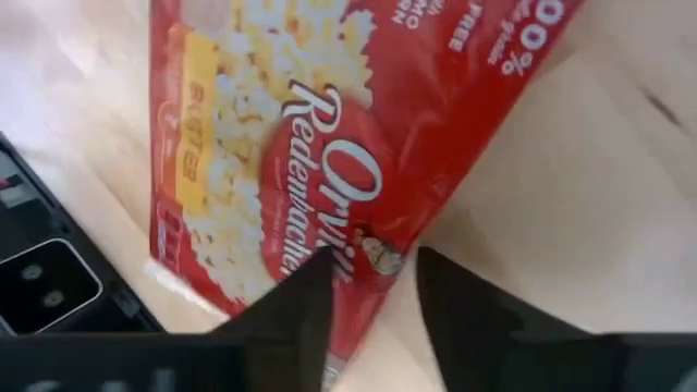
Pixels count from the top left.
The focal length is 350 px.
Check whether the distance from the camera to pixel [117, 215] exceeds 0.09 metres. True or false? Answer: True
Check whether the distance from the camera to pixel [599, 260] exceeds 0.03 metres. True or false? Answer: True
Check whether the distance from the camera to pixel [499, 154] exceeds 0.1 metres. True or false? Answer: False
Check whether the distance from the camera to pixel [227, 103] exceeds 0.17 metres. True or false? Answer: False
